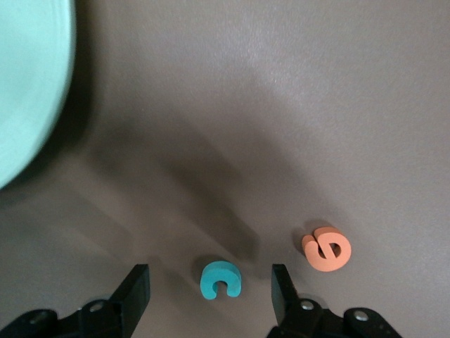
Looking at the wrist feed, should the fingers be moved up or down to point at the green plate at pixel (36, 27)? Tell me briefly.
Up, as the camera sees it.
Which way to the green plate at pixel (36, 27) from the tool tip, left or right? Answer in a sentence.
For the green plate at pixel (36, 27), it's left.
